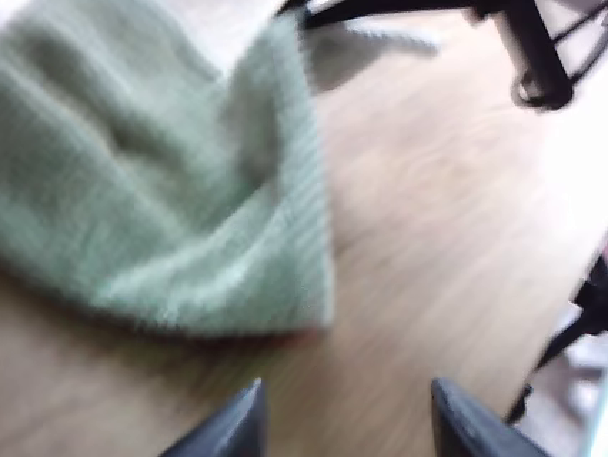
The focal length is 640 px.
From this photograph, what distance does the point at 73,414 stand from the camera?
19.1 cm

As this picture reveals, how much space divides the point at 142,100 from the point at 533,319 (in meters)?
0.197

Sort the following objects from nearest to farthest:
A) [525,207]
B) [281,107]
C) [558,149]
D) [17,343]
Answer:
[17,343]
[281,107]
[525,207]
[558,149]

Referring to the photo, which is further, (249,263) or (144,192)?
(144,192)

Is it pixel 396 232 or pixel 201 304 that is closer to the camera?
pixel 201 304

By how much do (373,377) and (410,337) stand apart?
0.027 meters

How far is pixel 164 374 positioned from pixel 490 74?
355 millimetres

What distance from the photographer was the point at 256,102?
0.264m

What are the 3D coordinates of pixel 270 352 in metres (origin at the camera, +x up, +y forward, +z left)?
(-0.044, 0.230, 0.012)

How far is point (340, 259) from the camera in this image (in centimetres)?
27.3

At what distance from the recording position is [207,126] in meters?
0.300

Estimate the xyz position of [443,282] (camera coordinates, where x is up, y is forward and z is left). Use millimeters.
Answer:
(-24, 281, -61)

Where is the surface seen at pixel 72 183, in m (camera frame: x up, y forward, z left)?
(0.016, 0.241, 0.085)

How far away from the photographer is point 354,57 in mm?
294

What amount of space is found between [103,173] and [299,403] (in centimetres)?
11.2

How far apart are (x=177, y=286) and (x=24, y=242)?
0.055 meters

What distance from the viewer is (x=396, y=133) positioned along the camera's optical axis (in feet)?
1.219

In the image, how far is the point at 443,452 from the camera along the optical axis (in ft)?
0.378

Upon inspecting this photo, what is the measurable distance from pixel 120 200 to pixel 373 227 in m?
0.112

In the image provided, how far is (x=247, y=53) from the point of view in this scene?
0.270 m

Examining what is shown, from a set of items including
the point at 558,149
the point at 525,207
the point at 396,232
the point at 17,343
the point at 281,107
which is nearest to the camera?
the point at 17,343

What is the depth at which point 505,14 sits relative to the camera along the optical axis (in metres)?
0.251

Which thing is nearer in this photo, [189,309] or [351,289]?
[189,309]
